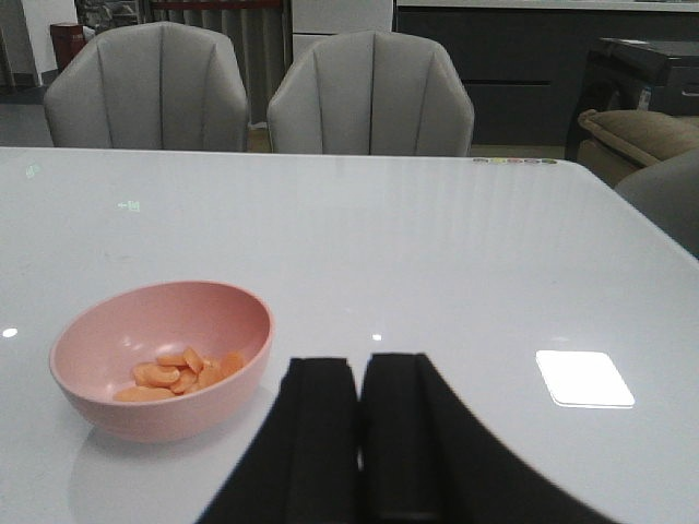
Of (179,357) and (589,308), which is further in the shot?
(589,308)

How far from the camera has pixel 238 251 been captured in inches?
22.91

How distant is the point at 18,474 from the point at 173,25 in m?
1.274

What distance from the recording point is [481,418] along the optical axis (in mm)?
361

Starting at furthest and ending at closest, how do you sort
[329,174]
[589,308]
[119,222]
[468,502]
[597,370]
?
[329,174], [119,222], [589,308], [597,370], [468,502]

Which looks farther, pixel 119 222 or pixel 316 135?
pixel 316 135

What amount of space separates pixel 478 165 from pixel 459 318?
1.491 feet

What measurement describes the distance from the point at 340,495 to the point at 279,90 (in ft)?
4.080

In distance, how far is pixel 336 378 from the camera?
10.8cm

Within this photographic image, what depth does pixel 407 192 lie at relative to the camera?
753 millimetres

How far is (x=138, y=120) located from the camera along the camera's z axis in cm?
135.5

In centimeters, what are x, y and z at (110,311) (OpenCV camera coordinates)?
(-16.4, 4.3, 37.8)

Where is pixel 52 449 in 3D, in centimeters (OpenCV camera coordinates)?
(-18.0, 12.3, 33.3)

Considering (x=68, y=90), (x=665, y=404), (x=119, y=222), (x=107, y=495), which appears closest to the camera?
(x=107, y=495)

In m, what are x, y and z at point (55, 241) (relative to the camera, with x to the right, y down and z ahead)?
(-0.320, -0.008, 0.597)

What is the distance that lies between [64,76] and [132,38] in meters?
0.184

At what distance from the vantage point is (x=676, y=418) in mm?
367

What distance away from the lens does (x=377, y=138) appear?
132.6cm

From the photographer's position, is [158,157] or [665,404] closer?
[665,404]

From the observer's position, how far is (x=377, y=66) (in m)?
1.302

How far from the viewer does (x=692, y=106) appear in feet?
5.225

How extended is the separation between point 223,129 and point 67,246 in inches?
29.62

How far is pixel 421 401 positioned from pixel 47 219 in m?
0.664
